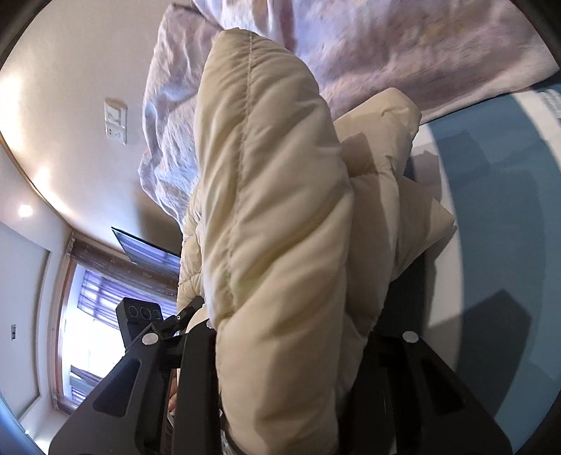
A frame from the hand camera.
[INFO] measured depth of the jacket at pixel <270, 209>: 5.3cm
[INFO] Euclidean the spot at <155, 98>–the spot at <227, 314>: 38.7cm
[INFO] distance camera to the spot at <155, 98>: 27.7cm
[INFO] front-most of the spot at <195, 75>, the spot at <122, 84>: the spot at <195, 75>
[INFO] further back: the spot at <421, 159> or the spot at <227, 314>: the spot at <421, 159>
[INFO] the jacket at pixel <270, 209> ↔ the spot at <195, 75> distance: 32.1cm
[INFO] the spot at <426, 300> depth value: 10.9cm
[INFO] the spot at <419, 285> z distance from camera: 11.8cm
